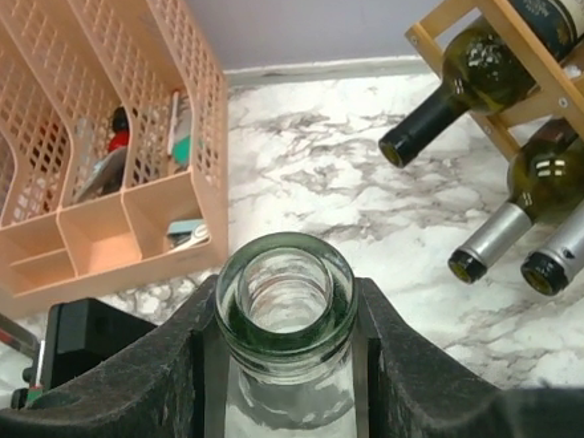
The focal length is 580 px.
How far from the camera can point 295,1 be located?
72.0 cm

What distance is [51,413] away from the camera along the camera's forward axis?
0.220ft

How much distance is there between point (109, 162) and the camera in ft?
2.17

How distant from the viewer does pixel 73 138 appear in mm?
706

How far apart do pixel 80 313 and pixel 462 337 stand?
366 millimetres

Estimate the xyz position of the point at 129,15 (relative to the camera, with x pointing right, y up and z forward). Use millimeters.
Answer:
(-205, 258, 734)

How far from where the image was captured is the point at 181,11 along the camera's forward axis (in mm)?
708

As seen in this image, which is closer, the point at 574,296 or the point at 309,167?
the point at 574,296

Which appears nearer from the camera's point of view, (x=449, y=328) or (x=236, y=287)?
(x=236, y=287)

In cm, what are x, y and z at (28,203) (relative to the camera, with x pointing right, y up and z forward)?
(-34.9, 2.0, 77.6)

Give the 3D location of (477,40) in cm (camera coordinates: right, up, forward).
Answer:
(14.5, 14.0, 44.3)

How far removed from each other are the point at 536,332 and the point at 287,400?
394mm

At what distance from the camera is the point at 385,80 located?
0.72 meters

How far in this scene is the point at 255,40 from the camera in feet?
2.60

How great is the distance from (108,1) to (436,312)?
0.54 metres

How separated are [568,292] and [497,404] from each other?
1.646 ft

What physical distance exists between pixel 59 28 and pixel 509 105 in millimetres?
567

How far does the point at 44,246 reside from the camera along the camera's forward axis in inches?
26.57

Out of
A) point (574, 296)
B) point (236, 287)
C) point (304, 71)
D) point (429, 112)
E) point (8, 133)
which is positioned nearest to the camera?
point (236, 287)

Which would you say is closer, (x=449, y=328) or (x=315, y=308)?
(x=315, y=308)

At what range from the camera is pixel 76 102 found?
73.7 cm

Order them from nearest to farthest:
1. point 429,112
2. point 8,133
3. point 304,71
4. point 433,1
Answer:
1. point 429,112
2. point 433,1
3. point 8,133
4. point 304,71

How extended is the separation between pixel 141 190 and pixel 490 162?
14.59 inches
